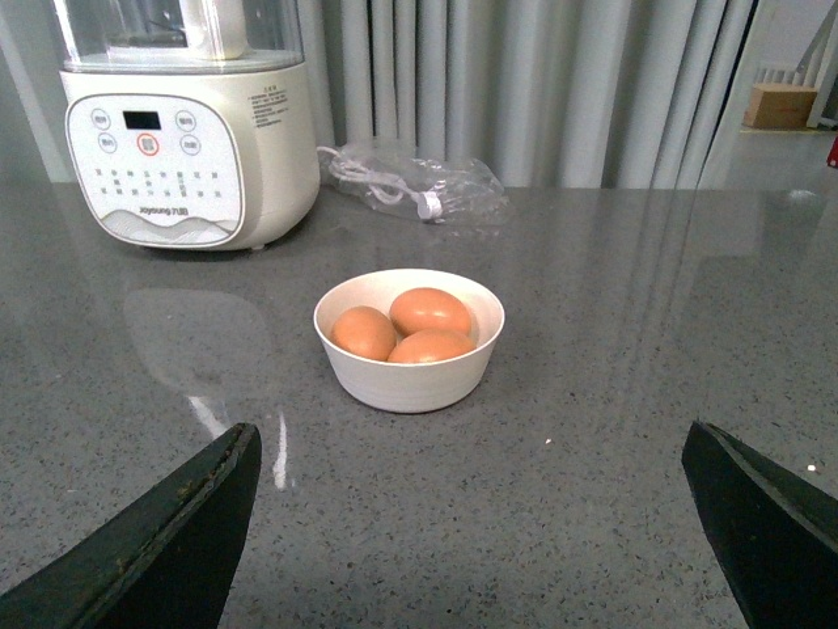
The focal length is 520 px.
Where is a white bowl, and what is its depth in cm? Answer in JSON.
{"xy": [394, 387], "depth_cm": 29.3}
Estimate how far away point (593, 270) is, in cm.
49.2
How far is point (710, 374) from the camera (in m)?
0.352
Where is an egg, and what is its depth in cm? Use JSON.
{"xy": [428, 346], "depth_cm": 30.1}
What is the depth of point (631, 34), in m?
0.638
